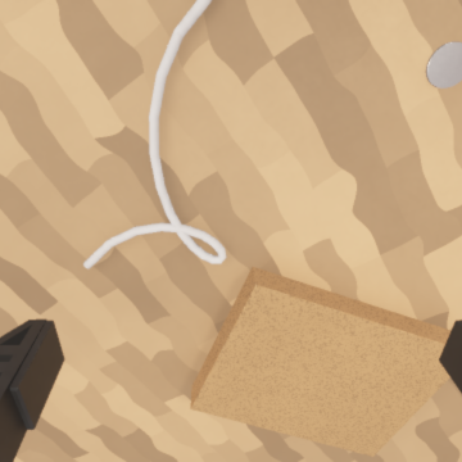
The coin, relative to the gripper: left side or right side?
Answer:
Right.
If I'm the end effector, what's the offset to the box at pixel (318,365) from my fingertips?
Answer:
Right 7.3 cm, down 14.8 cm, forward 12.0 cm.
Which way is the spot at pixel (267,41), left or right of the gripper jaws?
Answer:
Right.
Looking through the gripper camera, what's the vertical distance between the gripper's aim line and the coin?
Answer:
Up 5.4 cm.
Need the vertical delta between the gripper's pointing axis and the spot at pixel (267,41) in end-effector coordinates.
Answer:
Up 6.4 cm.
